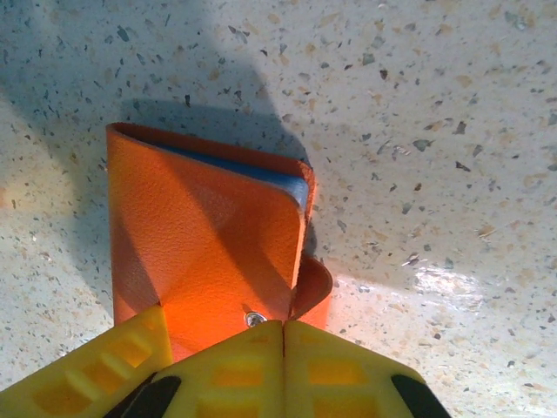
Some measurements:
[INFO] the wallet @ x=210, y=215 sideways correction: 0.8 inches to the left.
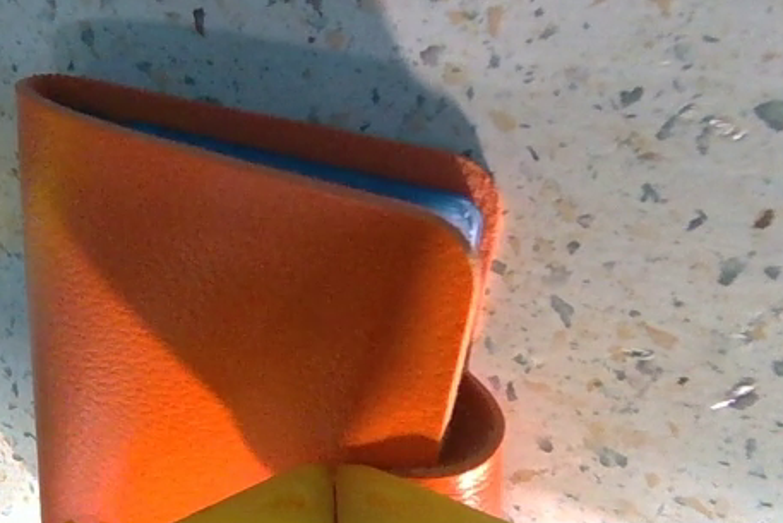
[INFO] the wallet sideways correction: 0.4 inches to the left.
